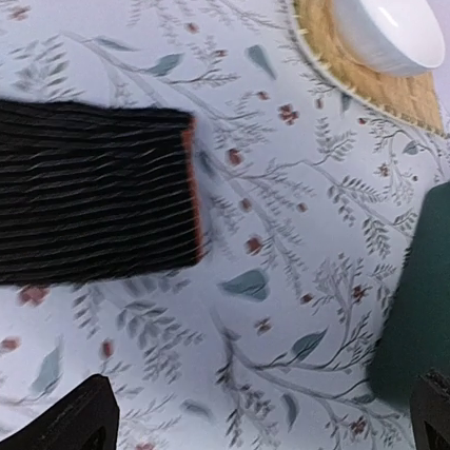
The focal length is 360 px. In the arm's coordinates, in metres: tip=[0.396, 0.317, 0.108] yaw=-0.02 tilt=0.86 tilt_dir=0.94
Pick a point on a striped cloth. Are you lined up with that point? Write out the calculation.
Striped cloth: pixel (41, 194)
Spot straight below the gripper: (161, 351)
Offset right in the picture ≈ -0.064 m
Offset up in the picture ≈ 0.073 m
Picture right, in the arm's axes = (cos(yaw), sin(yaw)) = (cos(-0.02), sin(-0.02)) = (1.000, -0.020)
Picture up, in the arm's axes = (-sin(yaw), cos(yaw)) = (0.020, 1.000)
Move = offset right · picture right + offset up · picture up = -0.064 · (1.000, -0.020) + 0.073 · (0.020, 1.000) = (-0.063, 0.074) m
Target = tip + move = (0.396, 0.317) + (-0.063, 0.074) = (0.333, 0.391) m
Distance to move = √((-0.063)² + 0.074²) = 0.097 m
Lined up (within 0.02 m)? 0.097 ≥ 0.02, so no
